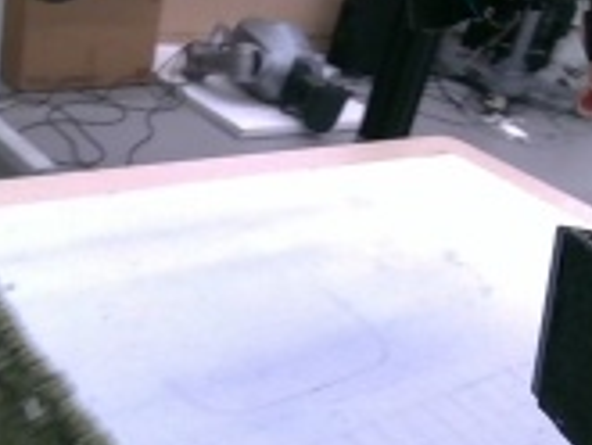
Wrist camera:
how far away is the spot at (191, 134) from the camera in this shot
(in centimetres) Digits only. 250.5
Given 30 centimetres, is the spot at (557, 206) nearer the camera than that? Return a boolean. False
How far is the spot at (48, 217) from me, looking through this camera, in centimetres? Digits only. 51.0
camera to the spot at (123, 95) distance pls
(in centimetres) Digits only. 267.9
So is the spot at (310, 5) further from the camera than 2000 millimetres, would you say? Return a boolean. True
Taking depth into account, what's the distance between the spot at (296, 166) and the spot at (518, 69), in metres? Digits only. 3.294
